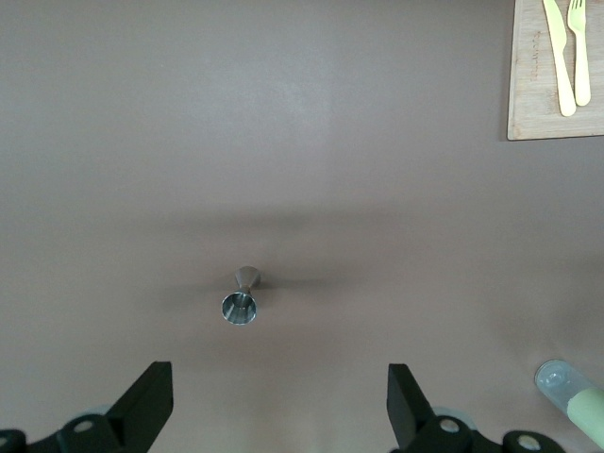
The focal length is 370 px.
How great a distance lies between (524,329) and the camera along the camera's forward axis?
659mm

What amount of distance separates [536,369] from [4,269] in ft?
3.080

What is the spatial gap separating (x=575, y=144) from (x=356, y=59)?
37.9cm

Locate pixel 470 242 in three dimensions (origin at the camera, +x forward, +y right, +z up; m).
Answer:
(0.611, 0.277, -0.019)

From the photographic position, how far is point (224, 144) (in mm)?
549

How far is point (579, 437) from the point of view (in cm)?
72.6

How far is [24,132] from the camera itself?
527 millimetres

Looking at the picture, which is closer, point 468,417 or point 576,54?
point 576,54

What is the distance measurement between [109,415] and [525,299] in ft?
2.298

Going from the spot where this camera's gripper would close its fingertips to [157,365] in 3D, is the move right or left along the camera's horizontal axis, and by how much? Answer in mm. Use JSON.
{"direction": "left", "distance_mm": 50}

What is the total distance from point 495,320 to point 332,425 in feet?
1.170

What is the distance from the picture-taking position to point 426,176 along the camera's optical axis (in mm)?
580

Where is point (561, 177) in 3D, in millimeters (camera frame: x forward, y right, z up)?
(593, 418, 86)

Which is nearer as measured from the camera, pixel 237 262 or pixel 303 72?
pixel 303 72

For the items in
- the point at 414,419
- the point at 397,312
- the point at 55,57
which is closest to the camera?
the point at 414,419

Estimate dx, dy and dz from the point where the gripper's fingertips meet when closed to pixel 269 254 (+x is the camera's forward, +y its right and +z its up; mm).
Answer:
(431, -48, 24)

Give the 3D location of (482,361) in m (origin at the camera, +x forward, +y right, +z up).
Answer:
(0.670, 0.327, -0.242)

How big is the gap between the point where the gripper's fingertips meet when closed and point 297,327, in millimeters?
477

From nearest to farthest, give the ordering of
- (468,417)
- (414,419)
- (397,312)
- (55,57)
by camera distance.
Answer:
(414,419), (55,57), (397,312), (468,417)

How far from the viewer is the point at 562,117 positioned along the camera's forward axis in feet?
1.808

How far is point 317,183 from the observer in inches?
22.51

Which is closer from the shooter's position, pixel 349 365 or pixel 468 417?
pixel 349 365

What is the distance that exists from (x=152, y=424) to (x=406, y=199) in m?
0.517

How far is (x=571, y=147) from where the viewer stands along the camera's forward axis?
0.582 m

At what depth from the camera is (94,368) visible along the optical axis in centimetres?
62.5

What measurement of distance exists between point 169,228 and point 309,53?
13.32 inches

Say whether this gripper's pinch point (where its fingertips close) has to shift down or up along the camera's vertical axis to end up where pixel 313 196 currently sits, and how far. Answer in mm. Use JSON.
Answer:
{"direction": "up", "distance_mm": 115}
